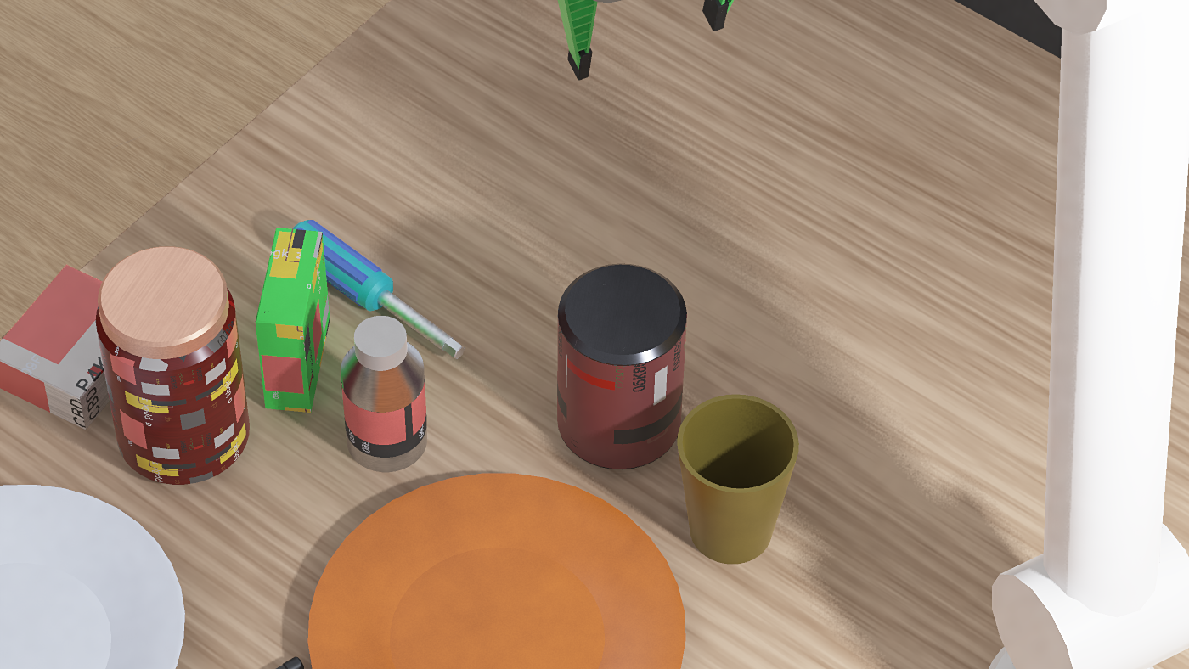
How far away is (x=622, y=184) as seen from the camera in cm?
200.6

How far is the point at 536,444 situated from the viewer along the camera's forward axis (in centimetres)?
188.0

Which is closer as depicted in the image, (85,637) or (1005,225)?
(85,637)

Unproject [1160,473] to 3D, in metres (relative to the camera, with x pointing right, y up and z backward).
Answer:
(0.282, -0.069, -1.572)

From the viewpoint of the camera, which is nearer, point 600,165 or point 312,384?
point 312,384

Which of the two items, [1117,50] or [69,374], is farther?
[69,374]

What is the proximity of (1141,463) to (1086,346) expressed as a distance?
0.085 meters

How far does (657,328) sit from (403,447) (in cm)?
17.3

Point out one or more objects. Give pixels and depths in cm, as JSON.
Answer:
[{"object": "jar", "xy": [172, 365], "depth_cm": 176.5}]

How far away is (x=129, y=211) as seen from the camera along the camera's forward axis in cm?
289.0

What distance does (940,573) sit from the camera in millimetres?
1827

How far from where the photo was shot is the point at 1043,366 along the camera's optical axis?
6.303 feet

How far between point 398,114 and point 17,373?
0.319 metres

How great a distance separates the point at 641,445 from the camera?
6.066 ft

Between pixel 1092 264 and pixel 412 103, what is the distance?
0.689m

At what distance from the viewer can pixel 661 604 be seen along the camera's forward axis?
1.797m

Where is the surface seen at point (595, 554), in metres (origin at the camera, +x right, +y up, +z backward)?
(0.001, -0.127, -1.820)

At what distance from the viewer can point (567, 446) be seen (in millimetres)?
1873
